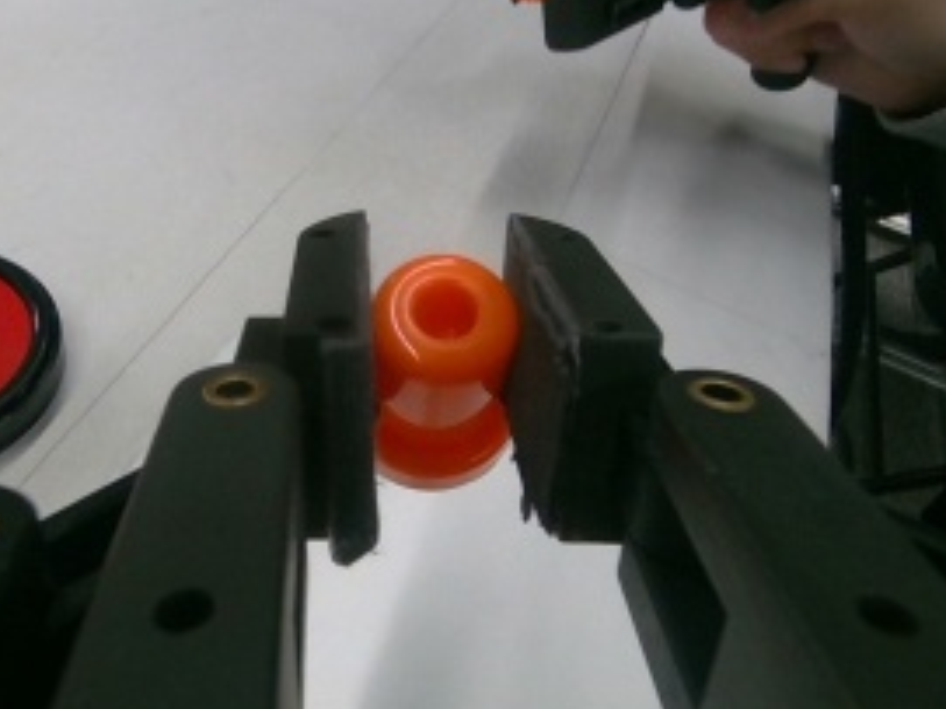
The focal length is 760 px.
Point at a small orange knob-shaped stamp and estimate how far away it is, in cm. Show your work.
Position in the image: (441, 302)
Opposite edges: (446, 256), (446, 483)
Size in the image = 483 - 256 = 227 px
True size: about 3.0 cm
Depth = focal length * true size / size in the image = 760 * 3.0 / 227 = 10.0 cm
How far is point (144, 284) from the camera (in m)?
0.228
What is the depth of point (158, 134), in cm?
27.5
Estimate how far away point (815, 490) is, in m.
0.062
